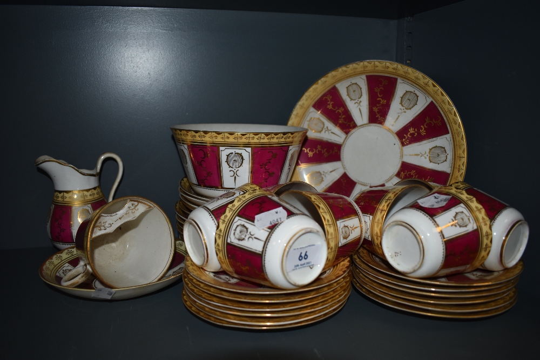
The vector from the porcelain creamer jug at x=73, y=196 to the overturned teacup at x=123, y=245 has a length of 90 millimetres.
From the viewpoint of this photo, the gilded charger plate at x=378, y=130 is 777 millimetres away.
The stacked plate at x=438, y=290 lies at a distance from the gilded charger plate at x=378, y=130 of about 246 millimetres.
